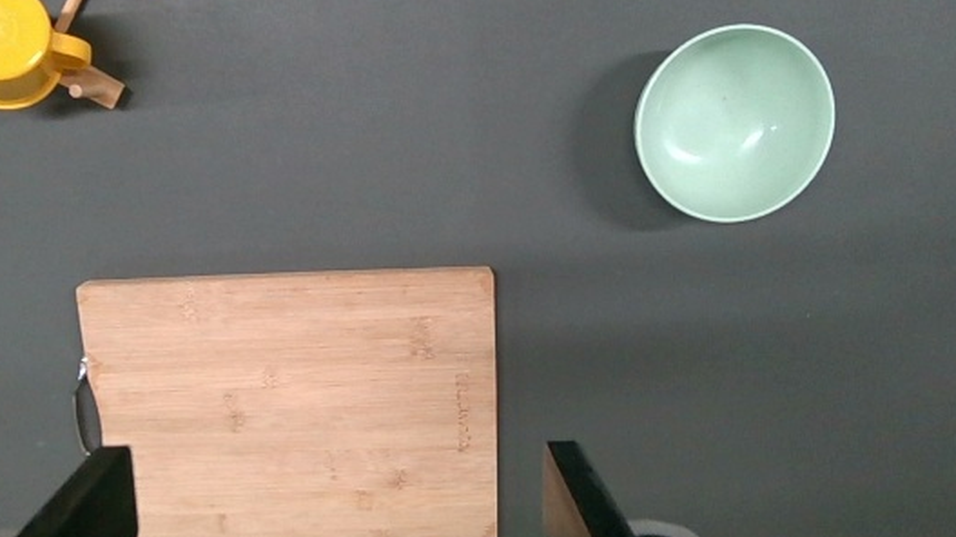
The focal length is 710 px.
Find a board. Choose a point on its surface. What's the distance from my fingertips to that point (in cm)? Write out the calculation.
Where the fingertips would meet: pixel (342, 489), depth ≈ 16.4 cm
Board: pixel (294, 410), depth ≈ 57.1 cm
Forward = object depth - fingertip depth = 57.1 - 16.4 = 40.7 cm
Right of the fingertips ≈ -6.4 cm
Down from the fingertips ≈ 9.0 cm
Distance = √(forward² + right² + down²) = √(40.7² + (-6.4)² + 9.0²) = 42.2 cm
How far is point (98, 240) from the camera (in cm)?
56.3
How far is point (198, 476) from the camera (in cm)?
58.7
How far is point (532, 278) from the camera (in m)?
0.559
